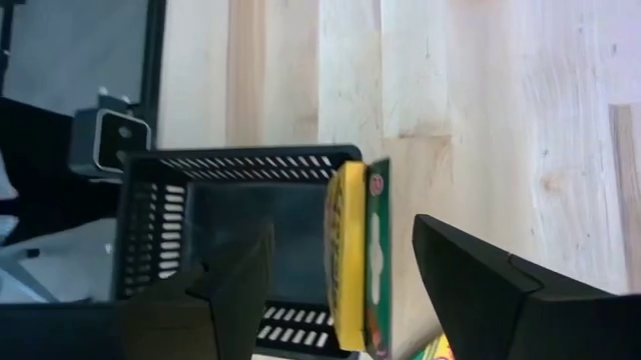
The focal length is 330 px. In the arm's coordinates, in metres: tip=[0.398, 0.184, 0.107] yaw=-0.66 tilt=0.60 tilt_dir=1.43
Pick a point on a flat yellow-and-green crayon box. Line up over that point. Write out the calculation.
Flat yellow-and-green crayon box: pixel (357, 254)
Spot straight below the gripper: (360, 235)
Gap right in the image: about -0.002 m
Gap up in the image: about -0.007 m
Image right, in the arm's axes = (cos(yaw), sin(yaw)) = (cos(-0.66), sin(-0.66)) = (0.790, -0.613)
Image up, in the arm's axes = (-sin(yaw), cos(yaw)) = (0.613, 0.790)
Move = gap right * image right + gap up * image up = -0.002 * (0.790, -0.613) + (-0.007) * (0.613, 0.790) = (-0.006, -0.004) m
Target = tip + move = (0.398, 0.184) + (-0.006, -0.004) = (0.392, 0.180) m
Distance to move = sqrt((-0.006)^2 + (-0.004)^2) = 0.007 m
Lined up already (within 0.02 m)? 0.007 < 0.02, so yes
